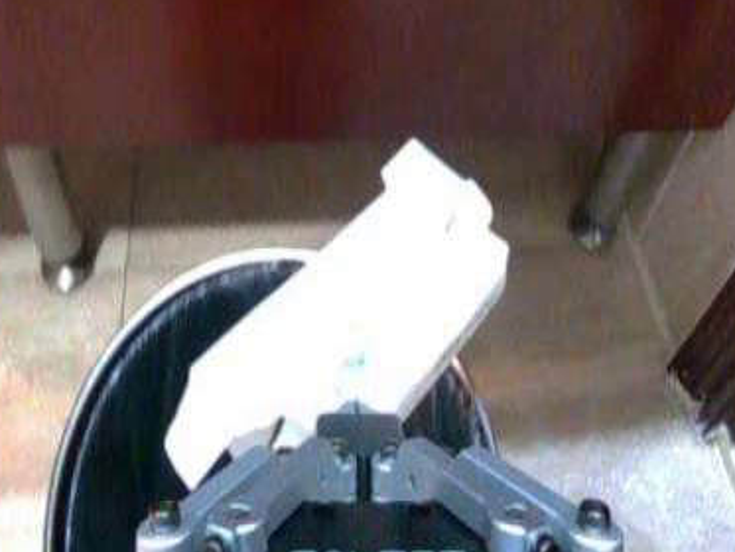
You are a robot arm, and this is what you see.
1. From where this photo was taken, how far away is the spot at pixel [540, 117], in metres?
0.562m
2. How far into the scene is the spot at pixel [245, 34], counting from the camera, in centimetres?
45.8cm
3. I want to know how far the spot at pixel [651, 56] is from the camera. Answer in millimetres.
535mm
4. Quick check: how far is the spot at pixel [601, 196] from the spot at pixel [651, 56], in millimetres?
201mm
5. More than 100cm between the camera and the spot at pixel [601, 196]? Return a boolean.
false
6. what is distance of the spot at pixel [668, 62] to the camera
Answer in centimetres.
54.3cm
